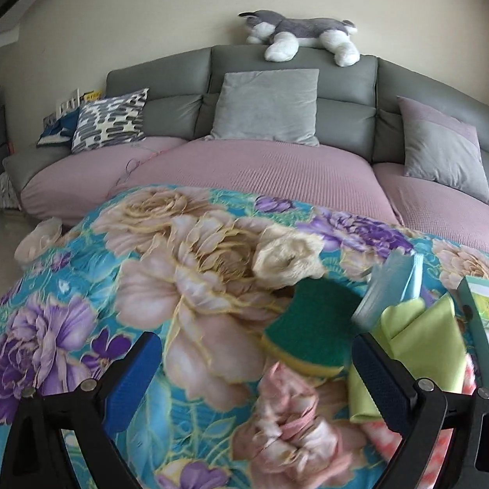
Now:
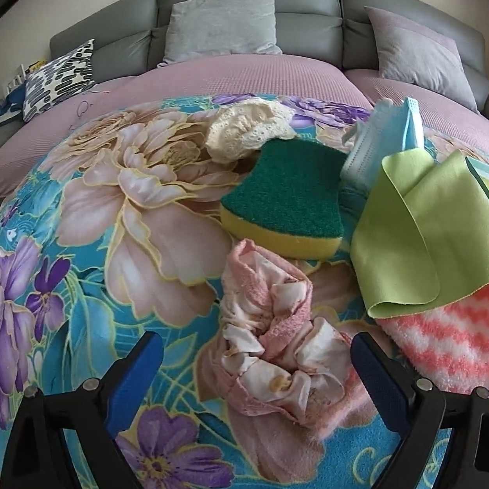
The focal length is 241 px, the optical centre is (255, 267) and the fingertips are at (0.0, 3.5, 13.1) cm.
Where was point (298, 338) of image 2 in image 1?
[304, 429]
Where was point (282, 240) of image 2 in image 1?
[303, 365]
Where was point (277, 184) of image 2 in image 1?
[305, 324]
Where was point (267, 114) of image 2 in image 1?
[304, 247]
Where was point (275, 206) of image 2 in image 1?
[302, 341]
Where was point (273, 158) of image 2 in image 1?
[304, 297]
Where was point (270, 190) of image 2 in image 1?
[300, 329]
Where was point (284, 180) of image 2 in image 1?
[310, 321]
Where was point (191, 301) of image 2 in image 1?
[232, 394]
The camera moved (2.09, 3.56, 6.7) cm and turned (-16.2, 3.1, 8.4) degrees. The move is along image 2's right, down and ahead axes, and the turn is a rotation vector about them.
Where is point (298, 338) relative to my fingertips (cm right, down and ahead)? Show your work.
Match in image 1: (304, 429)
Lens distortion: too large to triangulate
Estimated depth ~ 10.8 cm
Right of the camera = (x - centre x) * depth / focal length = (298 - 255) * 10.8 / 241 = 1.9 cm
Down from the camera = (y - centre y) * depth / focal length = (338 - 267) * 10.8 / 241 = 3.2 cm
Offset = (right, down, depth) - fingertips = (1.9, 3.2, 10.8) - (0.0, 3.5, 13.1) = (1.9, -0.3, -2.3) cm
If I closed now, would that point be between the fingertips? yes
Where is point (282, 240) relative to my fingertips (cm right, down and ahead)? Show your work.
Match in image 1: (303, 365)
Lens distortion: too large to triangulate
Estimated depth ~ 13.6 cm
Right of the camera = (x - centre x) * depth / focal length = (282 - 255) * 13.6 / 241 = 1.5 cm
Down from the camera = (y - centre y) * depth / focal length = (240 - 267) * 13.6 / 241 = -1.5 cm
Offset = (right, down, depth) - fingertips = (1.5, -1.5, 13.6) - (0.0, 3.5, 13.1) = (1.5, -5.0, 0.5) cm
If I closed now, would that point be between the fingertips? no
